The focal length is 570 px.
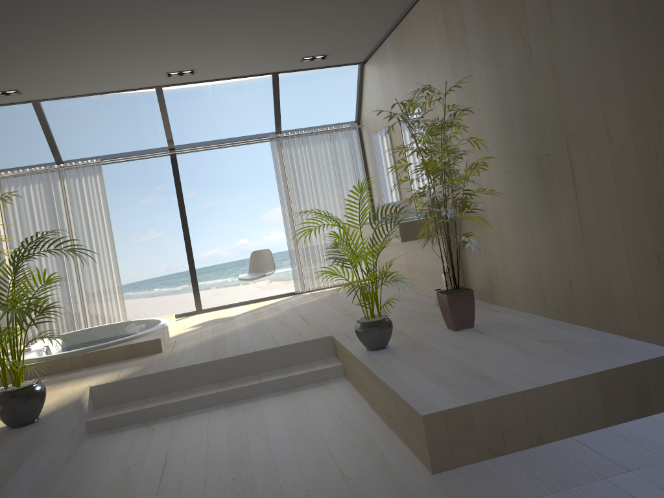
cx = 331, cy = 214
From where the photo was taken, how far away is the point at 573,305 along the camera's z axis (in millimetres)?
3623

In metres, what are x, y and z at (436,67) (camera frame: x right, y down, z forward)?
(0.92, -1.29, 5.04)

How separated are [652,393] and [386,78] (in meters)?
4.44

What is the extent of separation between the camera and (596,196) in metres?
3.23

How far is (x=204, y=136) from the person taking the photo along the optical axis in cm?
1746

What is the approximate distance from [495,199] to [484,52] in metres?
1.09

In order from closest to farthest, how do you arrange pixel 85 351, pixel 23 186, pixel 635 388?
pixel 635 388 → pixel 85 351 → pixel 23 186

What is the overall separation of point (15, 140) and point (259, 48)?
12.1m

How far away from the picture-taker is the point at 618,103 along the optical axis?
2.94 metres

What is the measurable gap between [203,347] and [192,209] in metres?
12.8

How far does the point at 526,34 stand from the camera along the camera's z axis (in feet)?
11.9

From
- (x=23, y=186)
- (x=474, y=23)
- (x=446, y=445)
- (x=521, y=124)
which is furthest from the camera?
(x=23, y=186)

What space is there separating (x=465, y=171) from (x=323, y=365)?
179 centimetres

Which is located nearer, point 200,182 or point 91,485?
point 91,485

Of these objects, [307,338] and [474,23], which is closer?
[474,23]

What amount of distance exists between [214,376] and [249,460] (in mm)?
1414

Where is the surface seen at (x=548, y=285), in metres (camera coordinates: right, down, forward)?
(1.46, 0.48, 3.87)

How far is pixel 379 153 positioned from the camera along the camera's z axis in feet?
23.1

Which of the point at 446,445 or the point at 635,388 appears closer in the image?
the point at 446,445

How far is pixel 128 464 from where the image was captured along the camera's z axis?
326 cm

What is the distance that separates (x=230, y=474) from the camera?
2887 mm

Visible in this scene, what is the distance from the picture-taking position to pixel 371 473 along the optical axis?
8.65 feet

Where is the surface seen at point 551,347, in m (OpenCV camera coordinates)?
(1.23, 0.75, 3.21)
